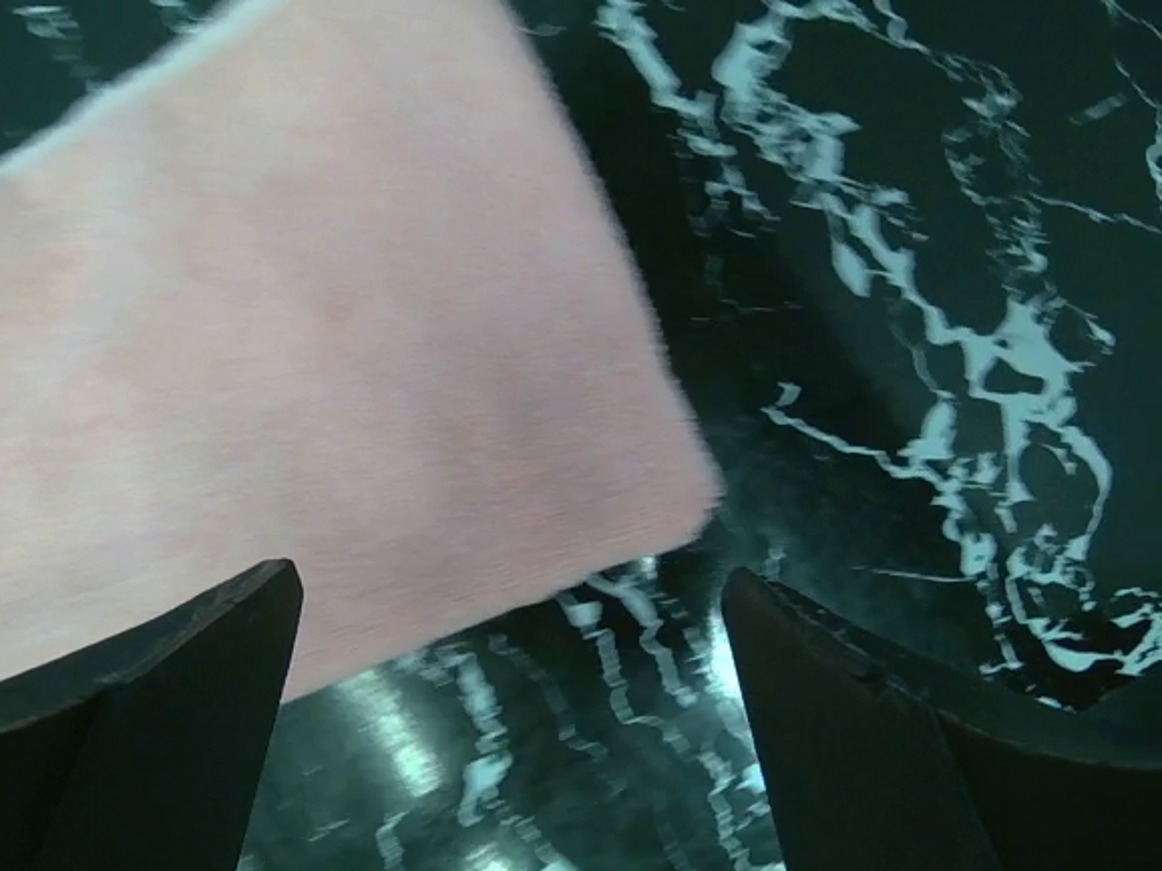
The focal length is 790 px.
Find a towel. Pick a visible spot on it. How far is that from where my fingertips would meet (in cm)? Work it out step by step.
Where the fingertips would meet: at (511, 592), depth: about 14.9 cm
Towel: at (302, 302), depth: about 21.9 cm
Forward = object depth - fingertip depth = 21.9 - 14.9 = 7.0 cm
Right of the fingertips: about -5.9 cm
Down from the fingertips: about -7.2 cm
Total distance = sqrt(forward^2 + right^2 + down^2) = sqrt(7.0^2 + (-5.9)^2 + (-7.2)^2) = 11.6 cm
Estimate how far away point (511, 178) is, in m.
0.209
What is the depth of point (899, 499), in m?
0.223
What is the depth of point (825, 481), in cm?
22.4
